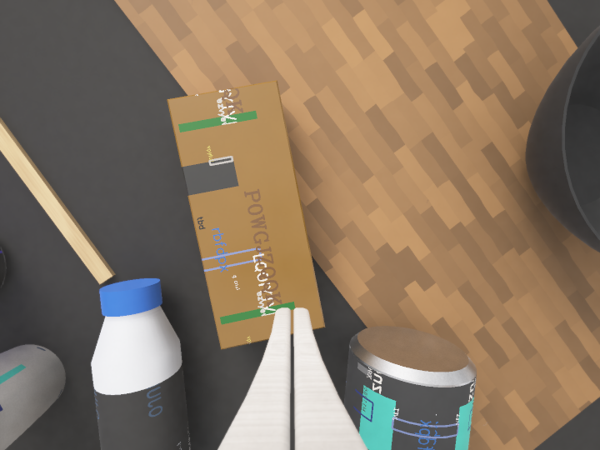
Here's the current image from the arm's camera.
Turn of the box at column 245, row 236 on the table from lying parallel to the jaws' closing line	79 degrees
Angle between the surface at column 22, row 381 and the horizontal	88 degrees
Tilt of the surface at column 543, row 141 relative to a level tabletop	70 degrees
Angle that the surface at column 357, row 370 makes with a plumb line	17 degrees
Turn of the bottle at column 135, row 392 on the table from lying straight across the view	86 degrees
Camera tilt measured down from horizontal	85 degrees
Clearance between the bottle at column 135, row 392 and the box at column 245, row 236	2.7 centimetres
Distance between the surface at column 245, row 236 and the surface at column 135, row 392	9.5 centimetres
